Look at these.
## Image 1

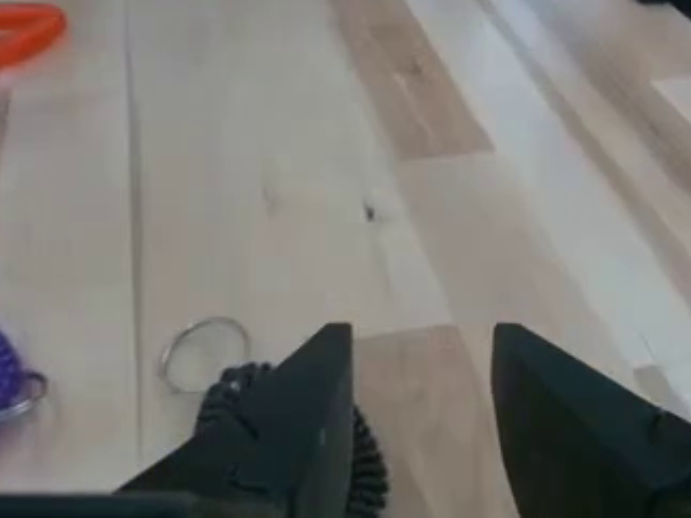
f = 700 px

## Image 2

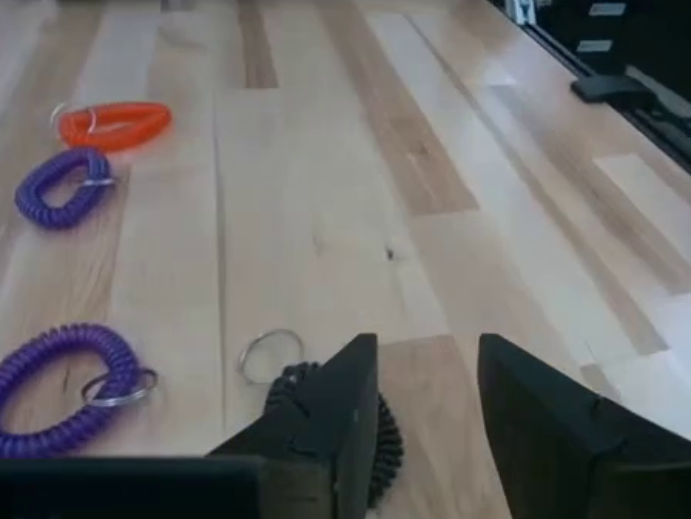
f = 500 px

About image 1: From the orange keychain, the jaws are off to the right as seen in the photo.
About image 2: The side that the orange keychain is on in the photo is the left.
